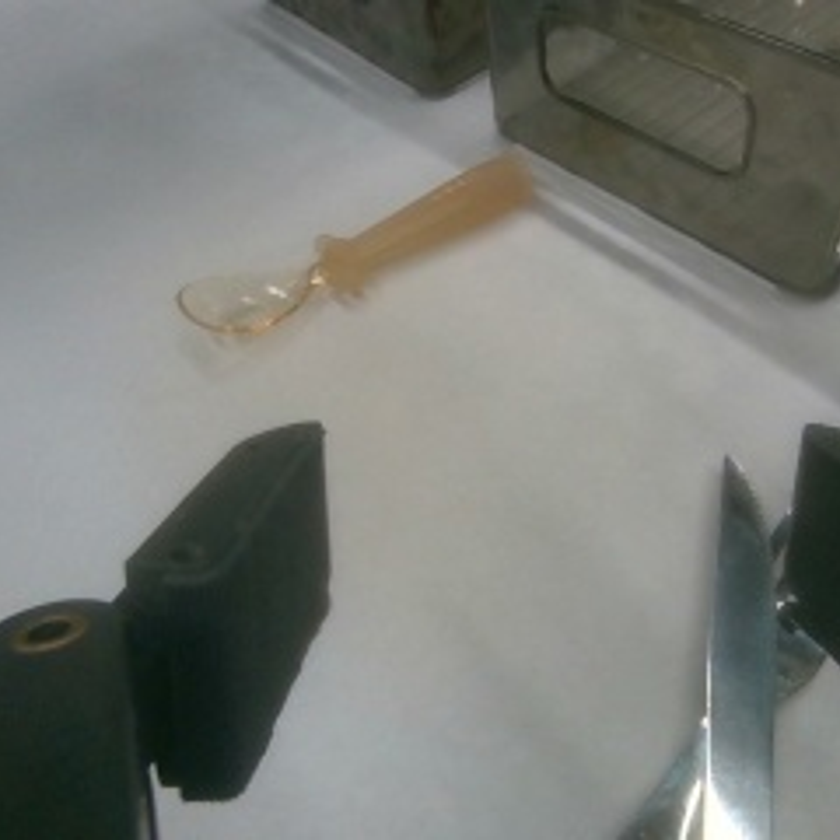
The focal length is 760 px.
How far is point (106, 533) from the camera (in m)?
0.215
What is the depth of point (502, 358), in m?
0.238
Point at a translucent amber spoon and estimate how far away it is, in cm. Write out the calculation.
Pixel: (236, 306)
Endpoints: (197, 320), (530, 183)
Size in pixels = √((530 - 197)² + (320 - 183)²) = 360 px
Real size ≈ 12.6 cm
Distance from the camera = focal length × real size / size in pixels = 760 × 12.6 / 360 = 26.6 cm
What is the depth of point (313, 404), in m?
0.234
